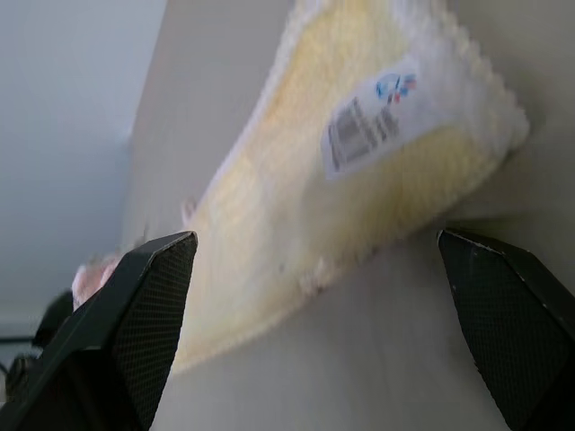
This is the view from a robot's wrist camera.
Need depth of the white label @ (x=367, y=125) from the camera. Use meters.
Along the camera's viewing axis, the white label @ (x=367, y=125) is 0.107 meters out.

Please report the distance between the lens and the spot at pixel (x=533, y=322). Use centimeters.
In this image, the depth of the spot at pixel (x=533, y=322) is roughly 6.3 centimeters.

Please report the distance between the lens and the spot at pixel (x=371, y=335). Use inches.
The range from the camera to the spot at pixel (x=371, y=335) is 4.4 inches.

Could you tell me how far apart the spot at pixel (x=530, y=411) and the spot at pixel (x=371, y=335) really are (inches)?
The vector from the spot at pixel (x=530, y=411) to the spot at pixel (x=371, y=335) has a length of 2.0 inches.

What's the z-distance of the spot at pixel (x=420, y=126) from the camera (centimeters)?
Relative to the camera, the spot at pixel (x=420, y=126) sits at a depth of 9.3 centimeters.

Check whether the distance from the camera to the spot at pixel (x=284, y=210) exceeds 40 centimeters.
no

